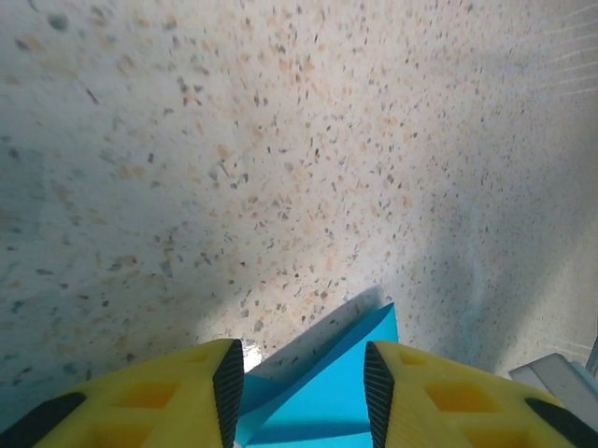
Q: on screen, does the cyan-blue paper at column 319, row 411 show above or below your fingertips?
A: Below.
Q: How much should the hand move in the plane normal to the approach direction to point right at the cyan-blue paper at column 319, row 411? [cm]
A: Right: 0.5 centimeters, then down: 3.6 centimeters.
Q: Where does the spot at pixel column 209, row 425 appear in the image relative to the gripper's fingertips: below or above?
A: Below.
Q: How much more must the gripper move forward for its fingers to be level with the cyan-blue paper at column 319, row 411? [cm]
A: Roughly 1.0 centimeters.
